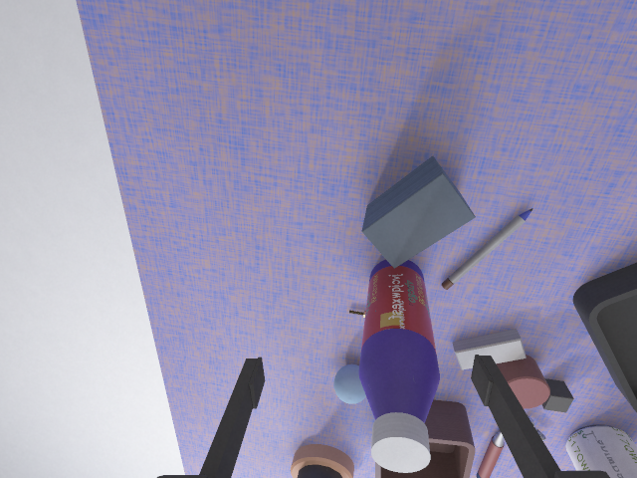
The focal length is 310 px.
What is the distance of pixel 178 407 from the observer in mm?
463

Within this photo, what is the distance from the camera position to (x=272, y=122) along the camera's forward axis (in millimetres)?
259

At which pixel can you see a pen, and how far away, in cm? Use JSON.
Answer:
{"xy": [486, 249], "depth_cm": 25.7}

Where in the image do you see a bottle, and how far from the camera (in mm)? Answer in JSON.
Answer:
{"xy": [398, 365], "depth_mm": 181}

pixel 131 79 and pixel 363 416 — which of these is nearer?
pixel 131 79

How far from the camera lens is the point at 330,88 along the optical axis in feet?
0.78

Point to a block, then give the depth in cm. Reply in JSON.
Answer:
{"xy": [415, 213], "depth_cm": 20.7}

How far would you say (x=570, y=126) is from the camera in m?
0.21

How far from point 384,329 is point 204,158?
0.21 m

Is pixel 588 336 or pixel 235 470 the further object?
pixel 235 470

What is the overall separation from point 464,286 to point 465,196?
0.09 meters

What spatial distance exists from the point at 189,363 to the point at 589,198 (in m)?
0.46

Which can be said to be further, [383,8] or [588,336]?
[588,336]

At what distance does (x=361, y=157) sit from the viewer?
0.25m

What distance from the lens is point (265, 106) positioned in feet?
0.83

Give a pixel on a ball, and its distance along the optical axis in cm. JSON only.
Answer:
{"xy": [349, 384], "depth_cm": 32.6}

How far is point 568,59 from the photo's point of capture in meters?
0.20

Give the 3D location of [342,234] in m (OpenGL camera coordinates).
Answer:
(0.024, 0.004, -0.289)

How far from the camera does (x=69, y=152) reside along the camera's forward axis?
104.0 cm

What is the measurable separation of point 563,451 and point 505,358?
0.620ft

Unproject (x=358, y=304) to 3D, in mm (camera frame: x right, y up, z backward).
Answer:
(43, -67, -320)

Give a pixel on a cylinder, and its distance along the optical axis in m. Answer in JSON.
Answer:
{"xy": [526, 381], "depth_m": 0.279}

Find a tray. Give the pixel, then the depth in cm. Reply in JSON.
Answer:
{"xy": [444, 457], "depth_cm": 38.5}
